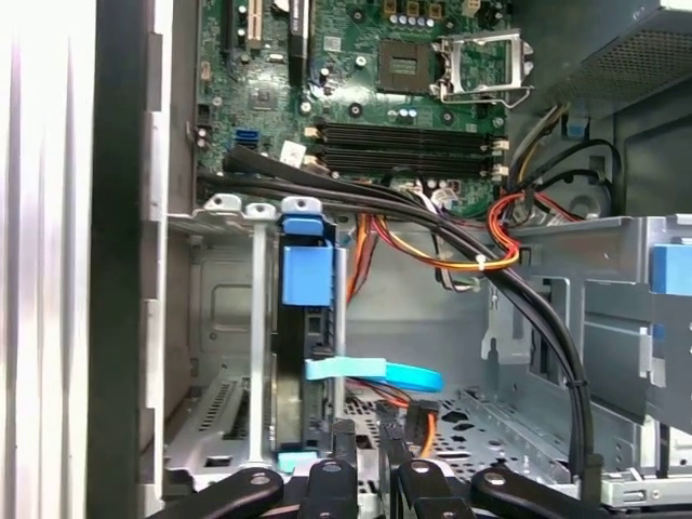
Point <628, 47> sits 253 millimetres from the camera.
Between point <214, 363> and point <276, 247>, the nearer to the camera turns out to be point <276, 247>.
From the lens, point <34, 353> is about 324 millimetres away.
From the viewpoint of this photo, point <330, 334> is 204 millimetres away.
Point <142, 248> sits 169 millimetres from the camera.
Straight-line distance, point <34, 353> to point <214, 363>: 137 millimetres.
The camera sees point <539, 395> at a depth of 300 millimetres.
